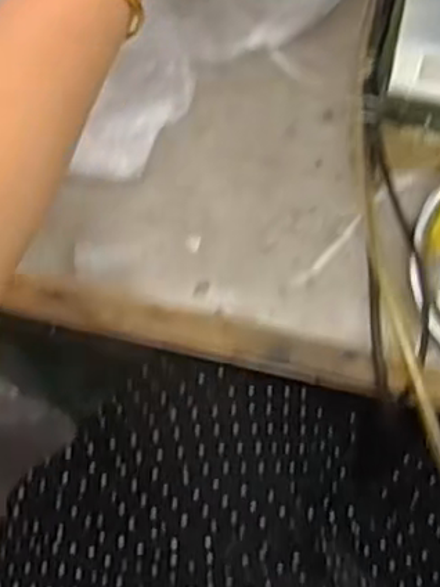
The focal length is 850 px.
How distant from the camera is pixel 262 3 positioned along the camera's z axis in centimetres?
50.7

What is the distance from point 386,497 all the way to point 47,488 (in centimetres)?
24.7

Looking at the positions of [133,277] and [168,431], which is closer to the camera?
[133,277]

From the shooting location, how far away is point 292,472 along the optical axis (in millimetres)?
580

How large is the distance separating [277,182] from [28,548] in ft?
0.89

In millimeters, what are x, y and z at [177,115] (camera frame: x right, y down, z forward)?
(-24, -103, 485)

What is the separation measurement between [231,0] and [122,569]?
0.34 m

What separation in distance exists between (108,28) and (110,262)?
0.15 meters

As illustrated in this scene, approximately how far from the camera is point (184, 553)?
1.629 ft

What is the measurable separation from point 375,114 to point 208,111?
9.8 cm

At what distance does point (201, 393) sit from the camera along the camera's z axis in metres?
0.58

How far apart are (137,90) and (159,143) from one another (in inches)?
1.31

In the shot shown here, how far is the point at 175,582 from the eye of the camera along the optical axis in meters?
0.46

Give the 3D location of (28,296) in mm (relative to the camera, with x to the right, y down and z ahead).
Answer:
(-103, 1, 467)

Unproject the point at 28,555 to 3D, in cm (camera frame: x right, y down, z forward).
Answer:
(-11.6, 15.9, 53.6)

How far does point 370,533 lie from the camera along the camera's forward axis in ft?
1.86

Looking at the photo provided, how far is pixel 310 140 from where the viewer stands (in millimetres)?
499

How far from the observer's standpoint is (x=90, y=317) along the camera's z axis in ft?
1.52

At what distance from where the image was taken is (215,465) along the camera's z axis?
55.7 centimetres

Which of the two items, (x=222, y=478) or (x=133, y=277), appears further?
(x=222, y=478)
